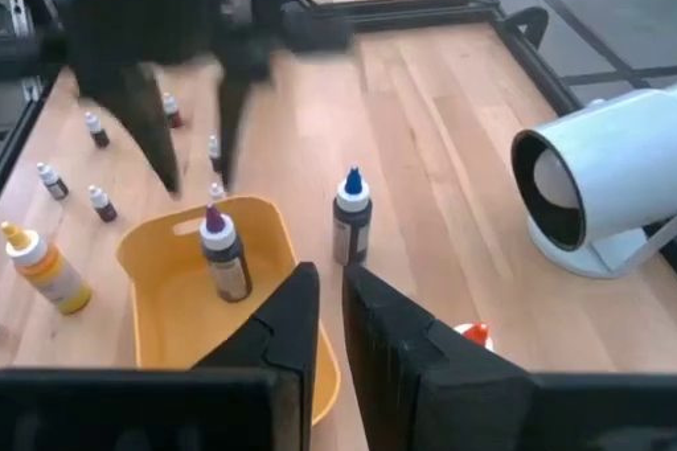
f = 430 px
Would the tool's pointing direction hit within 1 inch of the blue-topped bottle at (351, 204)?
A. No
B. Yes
A. No
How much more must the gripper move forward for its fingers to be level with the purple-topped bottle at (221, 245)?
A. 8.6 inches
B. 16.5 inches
A. 8.6 inches
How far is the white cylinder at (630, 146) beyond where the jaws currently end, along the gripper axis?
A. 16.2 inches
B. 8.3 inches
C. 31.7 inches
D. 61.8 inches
B. 8.3 inches
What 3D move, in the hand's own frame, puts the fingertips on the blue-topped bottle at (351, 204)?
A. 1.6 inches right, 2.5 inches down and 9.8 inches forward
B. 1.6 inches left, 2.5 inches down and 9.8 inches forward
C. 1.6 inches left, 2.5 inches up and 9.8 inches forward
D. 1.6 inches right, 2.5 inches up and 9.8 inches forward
A. 1.6 inches right, 2.5 inches down and 9.8 inches forward
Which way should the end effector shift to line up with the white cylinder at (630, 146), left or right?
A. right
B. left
A. right
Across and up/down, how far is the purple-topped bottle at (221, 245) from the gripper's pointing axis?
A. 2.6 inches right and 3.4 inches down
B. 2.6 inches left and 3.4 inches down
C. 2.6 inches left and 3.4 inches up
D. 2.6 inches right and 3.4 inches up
B. 2.6 inches left and 3.4 inches down
